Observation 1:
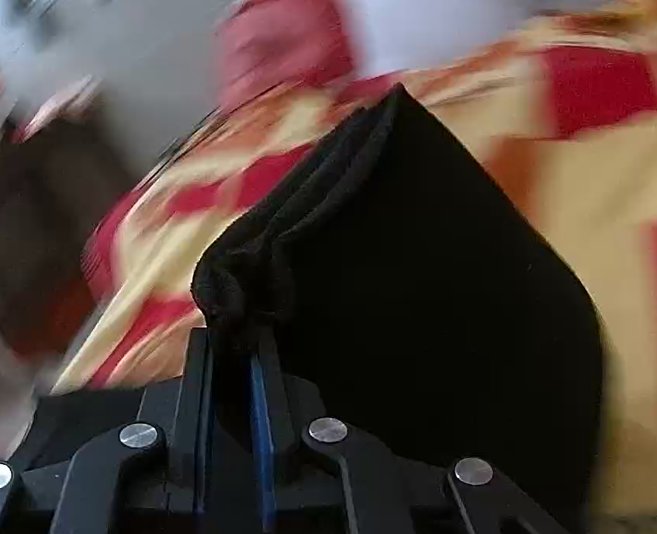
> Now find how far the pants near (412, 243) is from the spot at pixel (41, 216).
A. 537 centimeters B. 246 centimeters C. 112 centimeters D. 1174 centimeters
B
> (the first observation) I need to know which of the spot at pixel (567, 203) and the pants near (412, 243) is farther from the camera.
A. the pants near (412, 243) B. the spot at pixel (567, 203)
B
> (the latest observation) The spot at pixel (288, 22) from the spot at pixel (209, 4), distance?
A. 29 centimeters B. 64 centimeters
B
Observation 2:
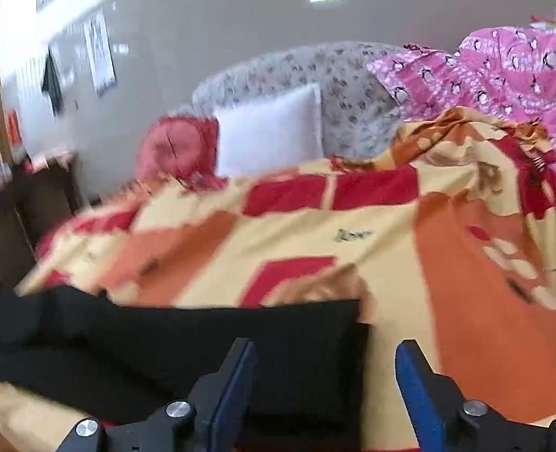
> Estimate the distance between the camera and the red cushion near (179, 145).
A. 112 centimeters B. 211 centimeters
A
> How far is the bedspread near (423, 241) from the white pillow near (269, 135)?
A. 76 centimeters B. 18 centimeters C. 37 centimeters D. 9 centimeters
A
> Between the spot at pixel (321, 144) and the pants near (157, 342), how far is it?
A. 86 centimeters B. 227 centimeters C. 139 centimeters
A
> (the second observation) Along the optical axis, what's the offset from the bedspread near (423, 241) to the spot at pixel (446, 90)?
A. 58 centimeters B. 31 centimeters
A
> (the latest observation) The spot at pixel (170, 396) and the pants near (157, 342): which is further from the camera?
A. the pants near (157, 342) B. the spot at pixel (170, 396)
A
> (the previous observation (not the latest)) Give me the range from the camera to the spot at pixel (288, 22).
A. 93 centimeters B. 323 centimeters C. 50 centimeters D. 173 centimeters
A
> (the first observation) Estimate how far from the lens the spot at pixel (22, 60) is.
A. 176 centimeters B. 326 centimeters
A
